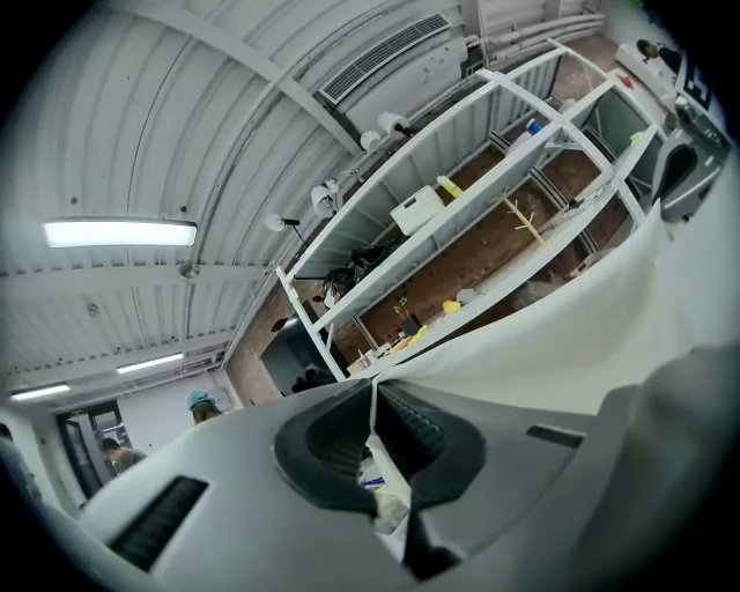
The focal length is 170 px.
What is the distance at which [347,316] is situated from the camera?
4.570 feet

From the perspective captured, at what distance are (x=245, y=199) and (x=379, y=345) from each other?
192.9 cm

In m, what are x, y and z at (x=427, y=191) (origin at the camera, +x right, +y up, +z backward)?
(0.268, 0.489, -0.732)

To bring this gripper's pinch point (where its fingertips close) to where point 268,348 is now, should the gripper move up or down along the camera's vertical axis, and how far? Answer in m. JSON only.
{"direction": "down", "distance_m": 0.548}

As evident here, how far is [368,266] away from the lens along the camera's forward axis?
0.892 m

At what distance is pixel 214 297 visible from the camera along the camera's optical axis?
2108 millimetres

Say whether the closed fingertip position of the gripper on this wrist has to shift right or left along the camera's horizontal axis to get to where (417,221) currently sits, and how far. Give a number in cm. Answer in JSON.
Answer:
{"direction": "right", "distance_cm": 22.4}

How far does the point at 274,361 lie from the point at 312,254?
4.421 feet

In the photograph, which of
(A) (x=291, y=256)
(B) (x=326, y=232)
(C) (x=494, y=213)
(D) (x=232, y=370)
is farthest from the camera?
(D) (x=232, y=370)

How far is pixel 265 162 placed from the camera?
3.869 feet

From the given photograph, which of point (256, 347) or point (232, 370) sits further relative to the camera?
point (232, 370)

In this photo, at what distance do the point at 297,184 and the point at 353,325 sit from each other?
1.608 meters

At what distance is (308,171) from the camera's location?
5.011ft

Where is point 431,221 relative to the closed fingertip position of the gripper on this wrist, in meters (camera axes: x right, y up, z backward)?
(0.273, 0.390, -0.630)

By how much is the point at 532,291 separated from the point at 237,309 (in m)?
3.817

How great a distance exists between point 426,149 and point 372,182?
0.401 meters

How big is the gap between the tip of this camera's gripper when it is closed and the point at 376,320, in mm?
1517

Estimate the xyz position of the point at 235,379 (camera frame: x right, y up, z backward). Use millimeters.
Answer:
(-3281, -2075, -3369)

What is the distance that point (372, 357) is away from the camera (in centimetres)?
102.0

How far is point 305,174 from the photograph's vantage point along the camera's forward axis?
1533 millimetres

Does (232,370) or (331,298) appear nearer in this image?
(331,298)

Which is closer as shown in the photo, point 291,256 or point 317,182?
point 317,182

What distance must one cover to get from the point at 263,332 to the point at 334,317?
2.110m

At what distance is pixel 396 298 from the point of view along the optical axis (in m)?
1.526

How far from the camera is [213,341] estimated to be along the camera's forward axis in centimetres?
271.8

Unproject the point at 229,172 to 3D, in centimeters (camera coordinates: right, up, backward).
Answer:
(-118.4, 102.8, -104.6)

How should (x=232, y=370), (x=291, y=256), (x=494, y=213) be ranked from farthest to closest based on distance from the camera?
1. (x=232, y=370)
2. (x=291, y=256)
3. (x=494, y=213)
